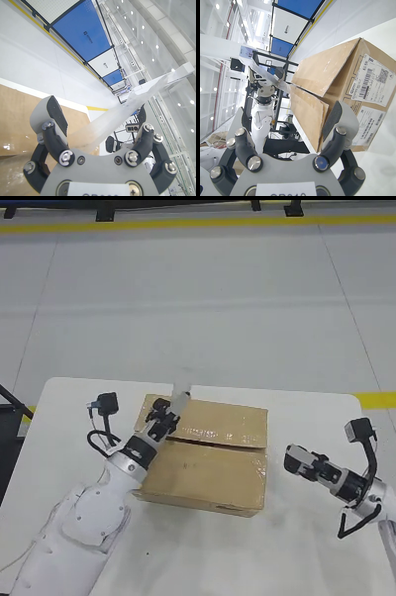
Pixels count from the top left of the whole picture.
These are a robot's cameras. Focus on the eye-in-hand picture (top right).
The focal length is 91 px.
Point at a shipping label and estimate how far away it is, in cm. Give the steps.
Pixel: (374, 76)
Edges: (366, 102), (382, 64)
Span in pixels = sqrt((382 - 366)^2 + (102 - 64)^2) = 41 px
True span ≈ 8.1 cm
Depth = focal length * true span / span in pixels = 91 * 8.1 / 41 = 18.0 cm
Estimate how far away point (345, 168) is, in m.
0.066
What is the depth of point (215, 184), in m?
0.051
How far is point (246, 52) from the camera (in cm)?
349.1
